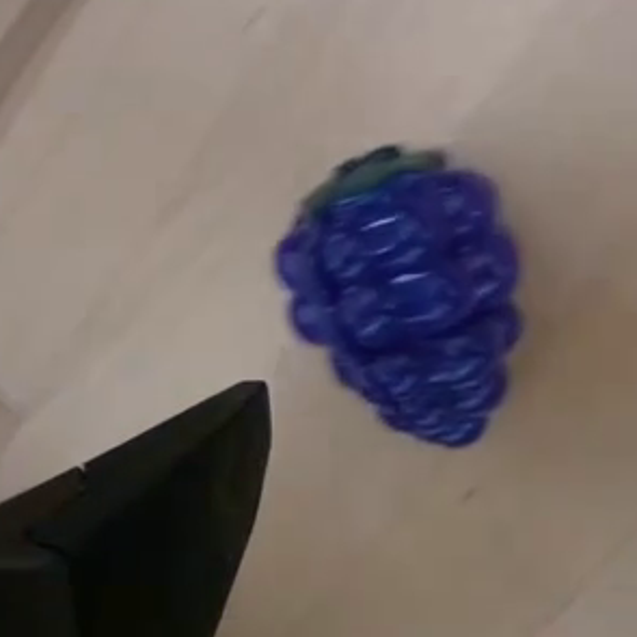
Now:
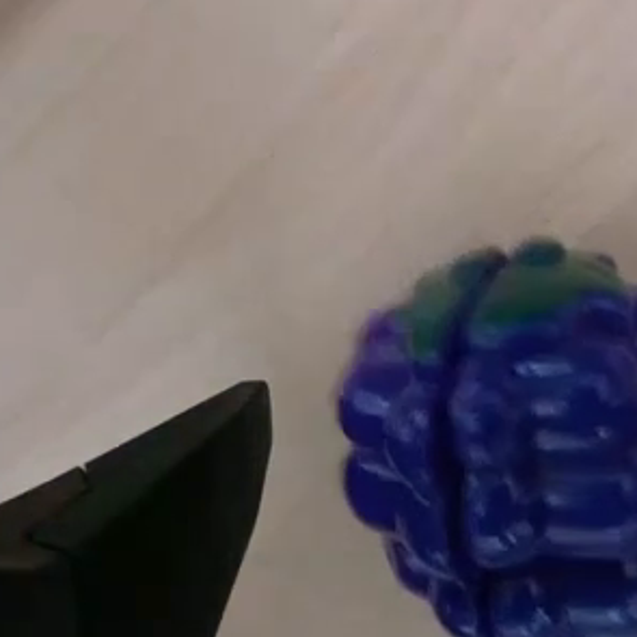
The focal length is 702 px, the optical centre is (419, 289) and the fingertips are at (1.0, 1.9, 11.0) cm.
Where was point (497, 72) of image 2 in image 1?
[381, 23]
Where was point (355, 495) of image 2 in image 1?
[302, 327]
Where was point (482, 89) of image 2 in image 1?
[370, 38]
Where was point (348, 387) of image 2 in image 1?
[276, 258]
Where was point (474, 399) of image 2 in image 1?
[339, 244]
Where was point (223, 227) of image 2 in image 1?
[204, 167]
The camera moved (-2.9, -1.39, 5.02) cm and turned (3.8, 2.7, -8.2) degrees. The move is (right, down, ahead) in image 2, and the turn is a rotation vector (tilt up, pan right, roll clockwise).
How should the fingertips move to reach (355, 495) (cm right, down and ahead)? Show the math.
Match in image 1: (302, 327)
Lens distortion: small
Without the rotation = (302, 327) rotated by (-3.8, -2.7, 8.2) degrees = (259, 355)
Parallax in y = 355 - 495 = -140 px
Pixels from centre = 355 - 289 = 66 px
Depth = (focal length * move down - pixels from centre * move ahead) / parallax = (702 * (-1.39) - 66 * 5.02) / (-140) = (-975.78 - 331.32) / (-140) = -1307.1 / (-140) = 9.3 cm
Right of the camera = (x - centre x) * depth / focal length = (355 - 419) * 9.3 / 702 = -0.8 cm
Down from the camera = (y - centre y) * depth / focal length = (495 - 289) * 9.3 / 702 = 2.7 cm
From the fingertips = (right, down, depth) - fingertips = (-0.8, 2.7, 9.3) - (1.0, 1.9, 11.0) = (-1.8, 0.8, -1.7) cm
Is that point where the fingertips would close? yes
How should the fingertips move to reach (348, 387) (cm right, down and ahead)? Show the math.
Match in image 1: (276, 258)
Lens distortion: small
Without the rotation = (276, 258) rotated by (-3.8, -2.7, 8.2) degrees = (244, 282)
Parallax in y = 282 - 387 = -105 px
Pixels from centre = 282 - 289 = -7 px
Depth = (focal length * move down - pixels from centre * move ahead) / parallax = (702 * (-1.39) - (-7) * 5.02) / (-105) = (-975.78 - (-35.14)) / (-105) = -940.64 / (-105) = 9.0 cm
Right of the camera = (x - centre x) * depth / focal length = (348 - 419) * 9.0 / 702 = -0.9 cm
Down from the camera = (y - centre y) * depth / focal length = (387 - 289) * 9.0 / 702 = 1.3 cm
From the fingertips = (right, down, depth) - fingertips = (-0.9, 1.3, 9.0) - (1.0, 1.9, 11.0) = (-1.9, -0.6, -2.0) cm
Is that point where the fingertips would close? maybe
